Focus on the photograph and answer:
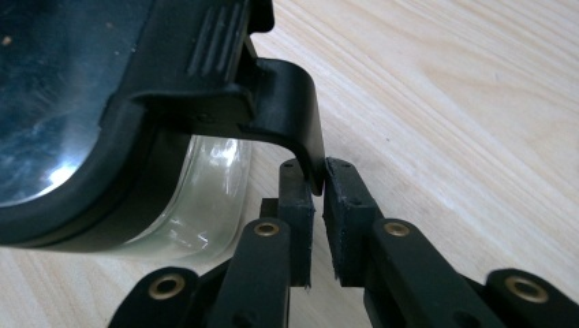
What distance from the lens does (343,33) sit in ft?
0.53

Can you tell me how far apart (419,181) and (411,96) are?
0.04 m

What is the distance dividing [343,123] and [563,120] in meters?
0.10

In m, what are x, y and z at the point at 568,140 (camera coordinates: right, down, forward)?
(0.128, -0.011, 0.135)

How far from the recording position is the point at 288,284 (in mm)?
56

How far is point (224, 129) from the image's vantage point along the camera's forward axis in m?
0.06

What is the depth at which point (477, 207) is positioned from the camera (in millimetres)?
126

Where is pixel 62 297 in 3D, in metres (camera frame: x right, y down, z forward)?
(-0.094, 0.055, 0.122)

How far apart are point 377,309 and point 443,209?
0.250 feet

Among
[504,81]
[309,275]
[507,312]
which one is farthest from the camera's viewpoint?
[504,81]

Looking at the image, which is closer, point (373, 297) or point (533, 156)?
point (373, 297)

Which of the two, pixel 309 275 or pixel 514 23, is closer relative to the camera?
pixel 309 275

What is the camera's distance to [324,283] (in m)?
0.12

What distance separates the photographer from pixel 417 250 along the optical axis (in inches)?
2.46

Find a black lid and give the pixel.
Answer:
[82,103]

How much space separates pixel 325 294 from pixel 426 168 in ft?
0.23

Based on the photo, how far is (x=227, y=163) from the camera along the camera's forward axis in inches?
5.30

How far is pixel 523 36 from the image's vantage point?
0.16 m
